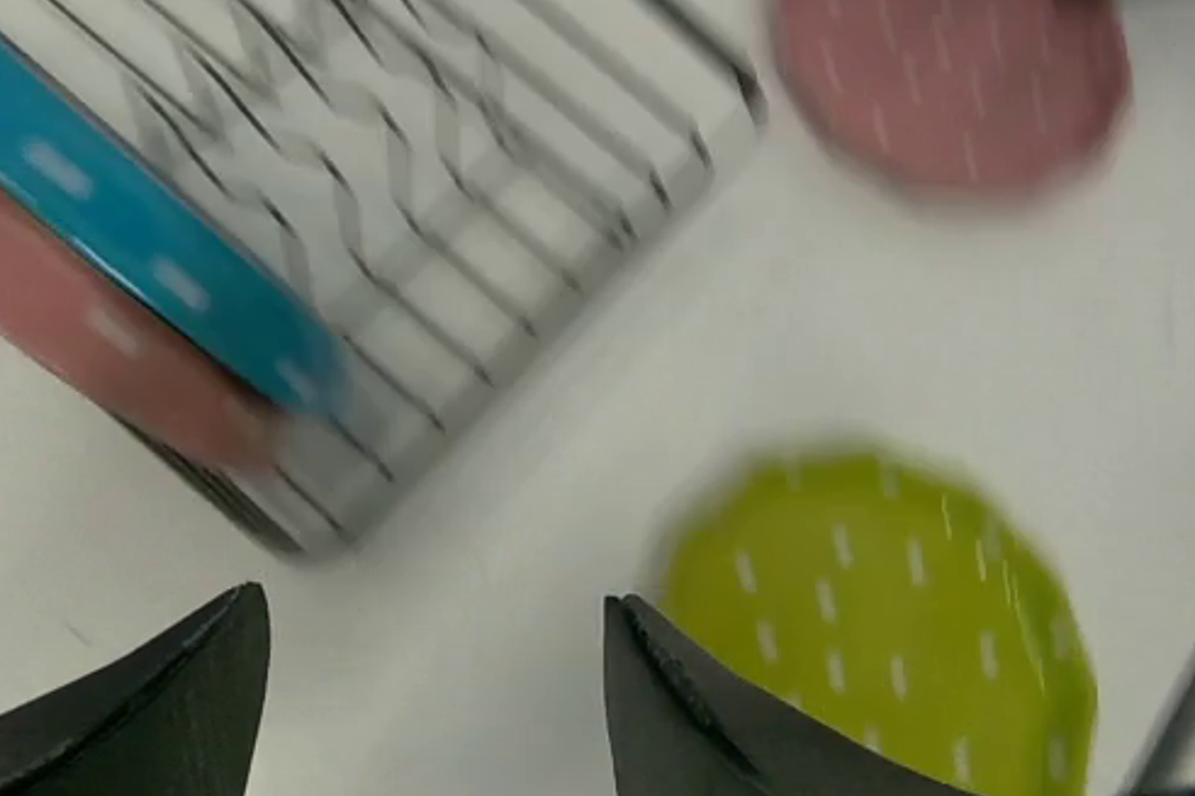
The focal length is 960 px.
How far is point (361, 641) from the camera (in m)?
0.39
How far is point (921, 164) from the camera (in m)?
0.49
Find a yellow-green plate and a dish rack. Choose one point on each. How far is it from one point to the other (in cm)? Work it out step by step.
Yellow-green plate: at (855, 583), depth ≈ 42.1 cm
Dish rack: at (444, 152), depth ≈ 46.4 cm
Difference in the image plane ≈ 27.6 cm
Depth difference = 46.4 - 42.1 = 4.3 cm
Distance = √(difference in the image plane² + depth difference²) = √(27.6² + 4.3²) = 27.9 cm
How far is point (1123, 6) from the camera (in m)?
0.56
